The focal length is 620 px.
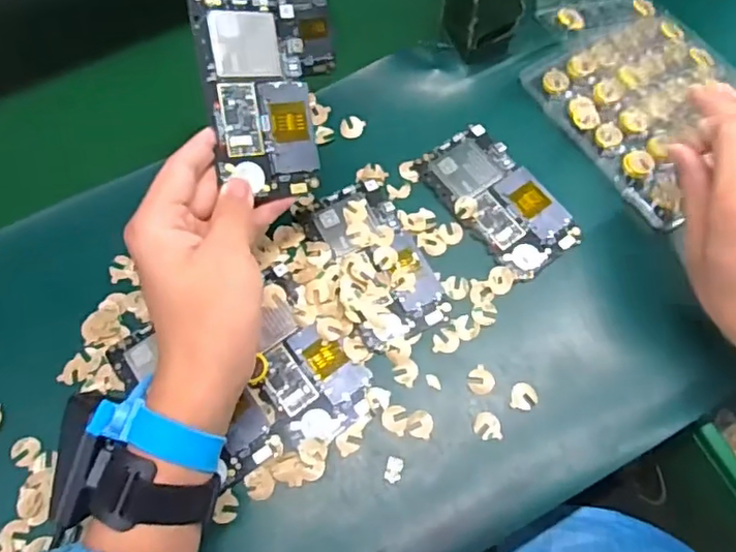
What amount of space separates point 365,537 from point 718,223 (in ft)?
0.929

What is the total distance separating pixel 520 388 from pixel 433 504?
95 mm

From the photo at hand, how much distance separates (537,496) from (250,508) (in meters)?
0.181

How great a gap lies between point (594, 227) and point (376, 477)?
24.0 cm

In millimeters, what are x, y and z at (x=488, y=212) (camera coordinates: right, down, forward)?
(90, -48, 461)

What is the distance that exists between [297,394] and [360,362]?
0.154ft

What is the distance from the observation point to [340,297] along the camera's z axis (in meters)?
0.436

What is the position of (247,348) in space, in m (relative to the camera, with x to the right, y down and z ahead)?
(-0.067, 0.040, 0.347)

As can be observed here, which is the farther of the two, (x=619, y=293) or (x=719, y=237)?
(x=619, y=293)

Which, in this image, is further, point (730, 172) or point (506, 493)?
point (506, 493)

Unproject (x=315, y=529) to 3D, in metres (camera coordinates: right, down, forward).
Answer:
(-0.032, 0.158, 0.391)

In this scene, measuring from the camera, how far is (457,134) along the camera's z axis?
487 millimetres

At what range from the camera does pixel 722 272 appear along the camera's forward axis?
36.1cm

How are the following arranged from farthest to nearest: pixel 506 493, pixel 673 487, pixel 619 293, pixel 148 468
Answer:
1. pixel 673 487
2. pixel 619 293
3. pixel 506 493
4. pixel 148 468

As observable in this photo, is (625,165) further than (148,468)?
Yes

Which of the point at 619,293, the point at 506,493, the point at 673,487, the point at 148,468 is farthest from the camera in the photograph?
the point at 673,487

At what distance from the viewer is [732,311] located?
0.366 metres

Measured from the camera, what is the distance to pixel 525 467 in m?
0.398

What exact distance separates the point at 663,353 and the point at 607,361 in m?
0.040

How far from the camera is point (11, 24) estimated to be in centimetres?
68.5

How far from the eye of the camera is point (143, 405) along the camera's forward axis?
0.340m

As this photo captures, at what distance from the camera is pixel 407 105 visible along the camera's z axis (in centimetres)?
50.6

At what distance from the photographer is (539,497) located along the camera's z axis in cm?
39.2
